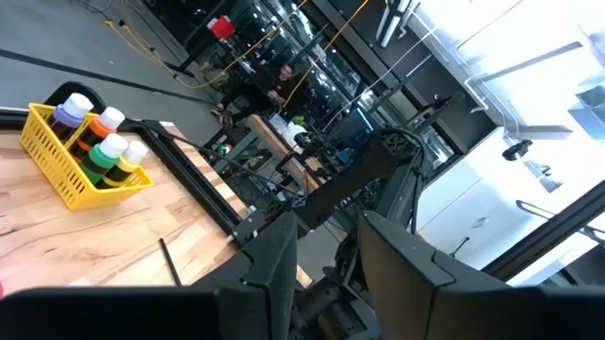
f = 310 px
So how far is the spot at (306,52) from the spot at (439,207), in m? Digits only. Answer: 2.94
What distance is the spot at (376,42) from the camera at, in m? Digits only. Answer: 4.11
Who's farther from the camera here, the spot at (306,52) or the spot at (34,272)? Answer: spot at (306,52)
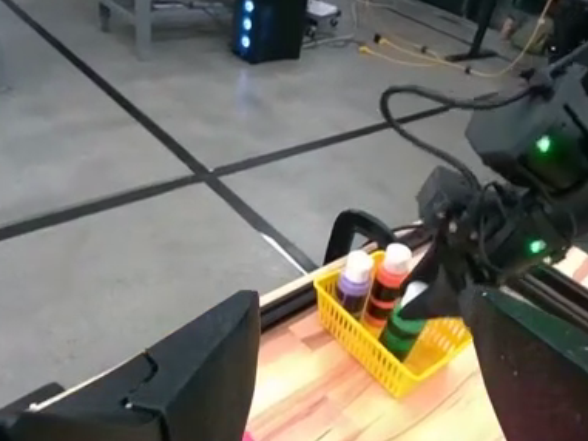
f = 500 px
So how far is the spot at (119,343) from the spot at (517,63), in m? Digits only. Answer: 4.51
What distance is the spot at (37,151) from the camera at, in m? Digits only. Answer: 2.35
Who's farther from the camera here, the spot at (517,63) or the spot at (428,108)? Answer: spot at (517,63)
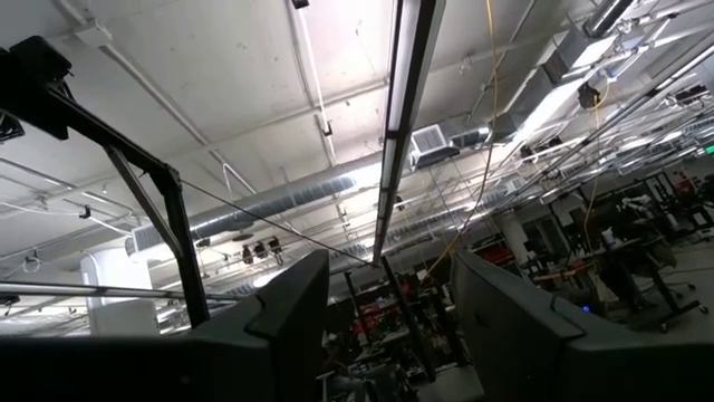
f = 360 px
So how far is the spot at (406,223) from the spot at (273,206), in m? Digits only. Answer: 2.51
What distance is the spot at (273,206) from the camera at, in m? Digits only. Answer: 3.65
Who's farther from the camera here, the spot at (578,44) or the spot at (406,223)? Answer: spot at (406,223)
